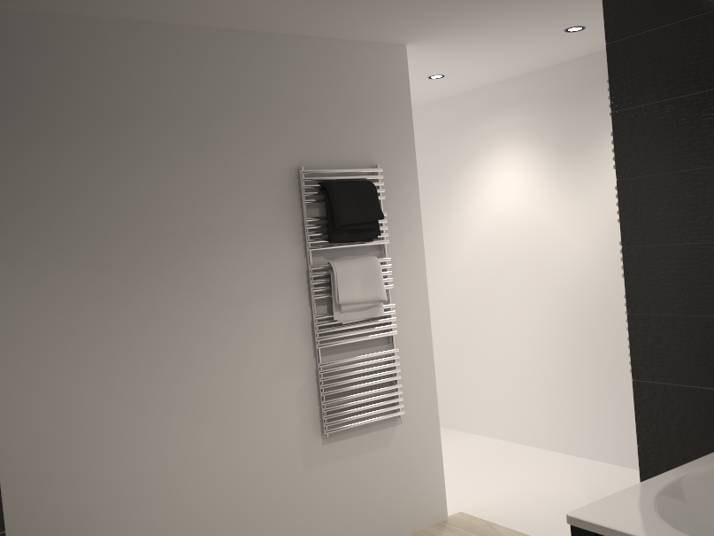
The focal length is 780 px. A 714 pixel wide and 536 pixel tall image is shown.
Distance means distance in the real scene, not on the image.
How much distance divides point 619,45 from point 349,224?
1428 millimetres

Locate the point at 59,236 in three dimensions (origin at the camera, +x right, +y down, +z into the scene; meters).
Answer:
(-1.16, -0.12, 3.12)

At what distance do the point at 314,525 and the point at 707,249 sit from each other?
216cm

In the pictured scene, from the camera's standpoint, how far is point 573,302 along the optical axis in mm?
4996

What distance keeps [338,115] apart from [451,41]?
0.78 metres

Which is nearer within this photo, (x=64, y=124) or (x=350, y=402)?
(x=64, y=124)

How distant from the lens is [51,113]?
3112mm

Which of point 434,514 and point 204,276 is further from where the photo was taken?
point 434,514

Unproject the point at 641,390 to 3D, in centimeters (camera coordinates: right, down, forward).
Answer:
(118, 51, 322)

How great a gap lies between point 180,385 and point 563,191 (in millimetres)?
2804

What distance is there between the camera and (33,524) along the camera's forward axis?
3.04 m

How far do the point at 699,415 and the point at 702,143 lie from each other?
104 cm

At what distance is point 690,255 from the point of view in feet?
9.75

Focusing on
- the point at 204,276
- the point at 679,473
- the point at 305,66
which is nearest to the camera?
the point at 679,473

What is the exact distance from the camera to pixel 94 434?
3.17 meters

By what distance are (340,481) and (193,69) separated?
2035mm

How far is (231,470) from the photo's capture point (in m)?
3.50

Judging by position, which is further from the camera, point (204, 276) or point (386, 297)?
point (386, 297)

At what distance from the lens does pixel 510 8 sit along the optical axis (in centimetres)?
359

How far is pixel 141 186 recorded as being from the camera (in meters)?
3.30

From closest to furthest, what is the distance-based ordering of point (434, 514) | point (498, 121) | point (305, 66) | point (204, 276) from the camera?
point (204, 276), point (305, 66), point (434, 514), point (498, 121)

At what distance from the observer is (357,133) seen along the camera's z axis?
3.92m

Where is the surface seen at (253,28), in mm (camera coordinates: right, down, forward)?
(-469, -1084, 3578)
